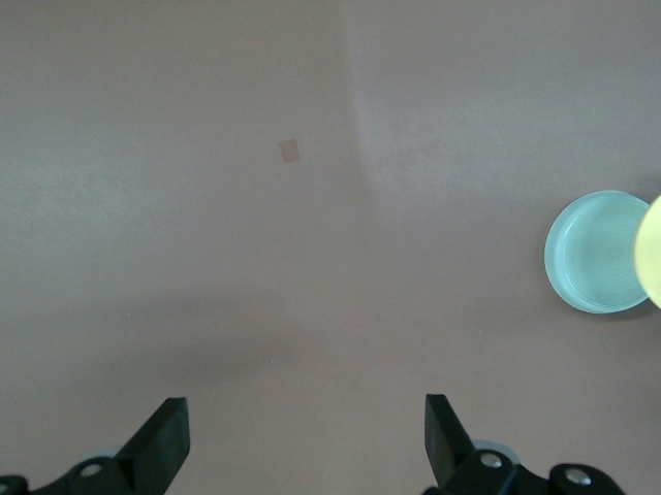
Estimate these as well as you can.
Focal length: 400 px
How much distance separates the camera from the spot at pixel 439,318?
around 23.2 inches

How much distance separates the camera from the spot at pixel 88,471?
around 4.0 inches

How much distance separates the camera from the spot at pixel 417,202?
around 22.5 inches

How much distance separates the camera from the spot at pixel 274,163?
around 22.1 inches

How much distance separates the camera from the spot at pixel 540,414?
around 23.9 inches

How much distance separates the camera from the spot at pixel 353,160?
around 22.2 inches

